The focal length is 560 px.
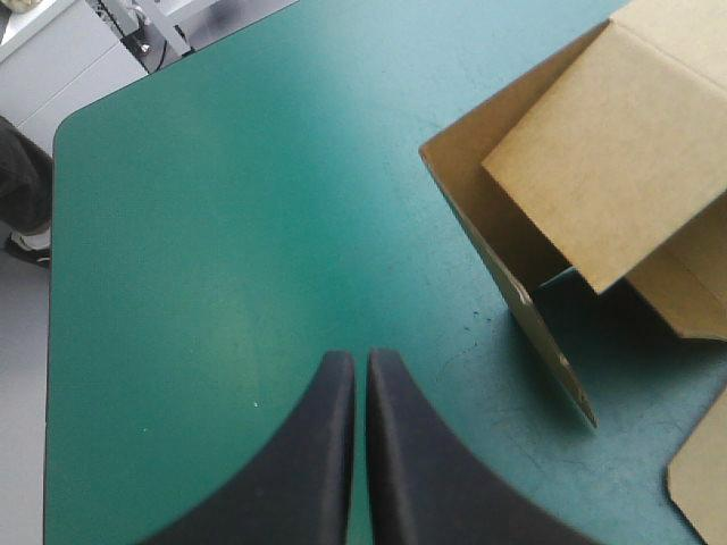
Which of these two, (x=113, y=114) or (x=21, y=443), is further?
(x=21, y=443)

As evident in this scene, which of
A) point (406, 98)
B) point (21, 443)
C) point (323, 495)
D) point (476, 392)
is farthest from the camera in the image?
point (21, 443)

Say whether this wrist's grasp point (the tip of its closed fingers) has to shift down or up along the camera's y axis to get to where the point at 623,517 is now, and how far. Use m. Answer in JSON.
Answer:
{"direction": "down", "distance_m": 0.124}

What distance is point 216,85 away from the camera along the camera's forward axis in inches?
25.04

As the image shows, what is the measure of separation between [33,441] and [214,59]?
1.55 metres

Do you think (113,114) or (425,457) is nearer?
(425,457)

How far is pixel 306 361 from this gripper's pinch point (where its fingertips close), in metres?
0.32

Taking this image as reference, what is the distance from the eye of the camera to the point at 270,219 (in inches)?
20.16

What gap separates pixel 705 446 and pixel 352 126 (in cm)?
37.2

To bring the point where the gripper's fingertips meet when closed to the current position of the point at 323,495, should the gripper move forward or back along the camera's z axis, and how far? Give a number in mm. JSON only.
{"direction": "back", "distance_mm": 52}

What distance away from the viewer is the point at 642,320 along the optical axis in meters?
0.37

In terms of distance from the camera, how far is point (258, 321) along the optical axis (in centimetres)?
46.2

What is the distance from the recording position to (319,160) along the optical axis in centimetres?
52.8

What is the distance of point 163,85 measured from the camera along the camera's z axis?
0.67m

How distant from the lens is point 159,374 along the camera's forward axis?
468mm

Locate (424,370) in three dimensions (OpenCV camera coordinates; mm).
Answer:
(46, 89, 399)

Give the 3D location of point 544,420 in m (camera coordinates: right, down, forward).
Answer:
(0.118, 0.112, 0.360)

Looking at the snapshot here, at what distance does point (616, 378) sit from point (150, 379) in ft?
1.16

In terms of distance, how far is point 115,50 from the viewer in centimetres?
168.1

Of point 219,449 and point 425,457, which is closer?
point 425,457

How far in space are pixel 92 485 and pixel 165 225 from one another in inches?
9.24

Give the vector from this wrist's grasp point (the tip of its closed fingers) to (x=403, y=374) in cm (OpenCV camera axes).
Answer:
(0.7, -0.7, -1.5)

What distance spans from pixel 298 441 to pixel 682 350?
1.144 ft

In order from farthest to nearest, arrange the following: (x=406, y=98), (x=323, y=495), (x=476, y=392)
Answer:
(x=406, y=98) > (x=476, y=392) > (x=323, y=495)

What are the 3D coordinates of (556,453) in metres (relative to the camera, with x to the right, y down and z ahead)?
(0.121, 0.129, 0.349)

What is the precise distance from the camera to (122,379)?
478 millimetres

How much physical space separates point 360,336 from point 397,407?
0.34 m
